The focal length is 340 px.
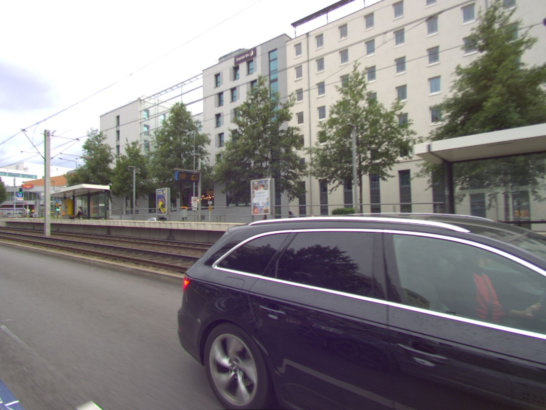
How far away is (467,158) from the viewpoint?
12.1 m

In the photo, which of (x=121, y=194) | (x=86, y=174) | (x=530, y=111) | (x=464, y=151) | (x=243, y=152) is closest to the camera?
(x=464, y=151)

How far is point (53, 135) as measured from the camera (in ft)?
75.2

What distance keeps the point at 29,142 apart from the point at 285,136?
70.4 feet

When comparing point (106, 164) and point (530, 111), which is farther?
point (106, 164)

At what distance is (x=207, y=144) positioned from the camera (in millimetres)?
44300

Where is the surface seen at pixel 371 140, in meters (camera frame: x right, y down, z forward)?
(7.98, -5.06, 28.12)

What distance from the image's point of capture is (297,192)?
32354 mm

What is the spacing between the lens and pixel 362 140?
28.7 m

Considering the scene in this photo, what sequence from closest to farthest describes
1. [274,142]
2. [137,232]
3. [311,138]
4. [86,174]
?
1. [137,232]
2. [274,142]
3. [311,138]
4. [86,174]

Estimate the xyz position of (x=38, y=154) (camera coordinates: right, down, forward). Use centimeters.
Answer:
(-1660, -349, 2321)

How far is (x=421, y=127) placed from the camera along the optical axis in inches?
1263

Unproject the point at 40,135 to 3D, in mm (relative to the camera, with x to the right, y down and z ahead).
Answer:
(-16580, -4812, 23362)

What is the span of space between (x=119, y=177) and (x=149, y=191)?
4.55 metres

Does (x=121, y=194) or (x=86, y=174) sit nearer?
(x=86, y=174)

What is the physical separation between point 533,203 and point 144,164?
46.6 m

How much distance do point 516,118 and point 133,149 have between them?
46.0 metres

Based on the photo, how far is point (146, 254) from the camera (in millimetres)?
13026

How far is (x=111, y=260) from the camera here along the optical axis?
1164cm

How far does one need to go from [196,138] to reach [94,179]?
915 inches

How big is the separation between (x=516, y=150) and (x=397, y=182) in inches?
888

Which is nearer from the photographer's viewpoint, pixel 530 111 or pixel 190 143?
pixel 530 111

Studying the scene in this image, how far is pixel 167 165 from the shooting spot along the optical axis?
41033 millimetres
